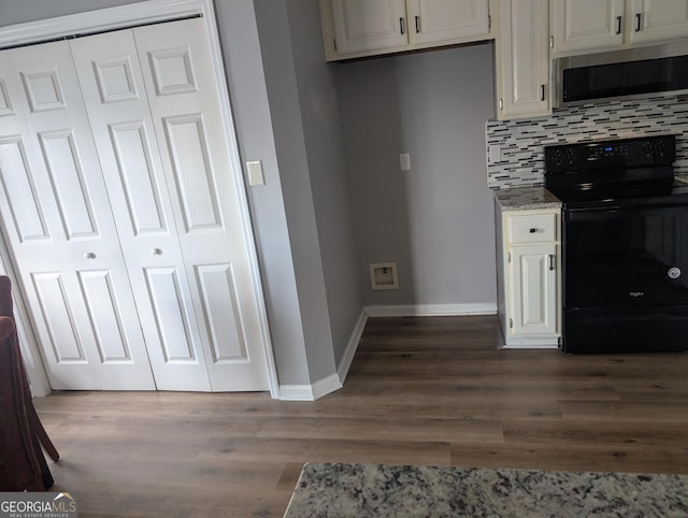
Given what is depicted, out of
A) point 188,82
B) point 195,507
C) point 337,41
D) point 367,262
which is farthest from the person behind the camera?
point 367,262

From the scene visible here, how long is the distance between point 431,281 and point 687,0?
6.96 ft

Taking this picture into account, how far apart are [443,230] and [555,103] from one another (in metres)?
1.05

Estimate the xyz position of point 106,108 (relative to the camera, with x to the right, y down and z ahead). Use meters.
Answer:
(-1.21, -0.77, 2.48)

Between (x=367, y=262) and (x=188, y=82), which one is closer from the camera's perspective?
(x=188, y=82)

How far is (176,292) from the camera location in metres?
2.70

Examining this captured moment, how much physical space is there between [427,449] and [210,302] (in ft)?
4.49

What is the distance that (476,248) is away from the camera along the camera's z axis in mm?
3369

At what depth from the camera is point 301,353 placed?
2594 millimetres

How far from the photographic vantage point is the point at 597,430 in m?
2.13

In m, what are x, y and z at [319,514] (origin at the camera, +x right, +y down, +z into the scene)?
(-0.03, 0.31, 0.59)

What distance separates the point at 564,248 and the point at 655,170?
892 mm

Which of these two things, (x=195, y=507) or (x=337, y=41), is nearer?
(x=195, y=507)

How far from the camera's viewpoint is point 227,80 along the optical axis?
7.45ft

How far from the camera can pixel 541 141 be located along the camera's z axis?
3.07 m

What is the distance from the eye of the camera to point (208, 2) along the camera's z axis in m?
2.19

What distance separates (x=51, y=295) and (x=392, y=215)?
7.24 feet

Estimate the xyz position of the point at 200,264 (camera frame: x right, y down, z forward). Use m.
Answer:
(-0.78, 0.03, 2.62)

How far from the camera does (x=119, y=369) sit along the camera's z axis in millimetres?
2926

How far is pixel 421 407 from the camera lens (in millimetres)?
2445

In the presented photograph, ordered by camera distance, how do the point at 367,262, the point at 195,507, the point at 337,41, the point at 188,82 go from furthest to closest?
the point at 367,262, the point at 337,41, the point at 188,82, the point at 195,507

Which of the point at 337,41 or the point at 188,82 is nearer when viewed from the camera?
the point at 188,82

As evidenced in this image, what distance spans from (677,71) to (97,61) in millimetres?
3000
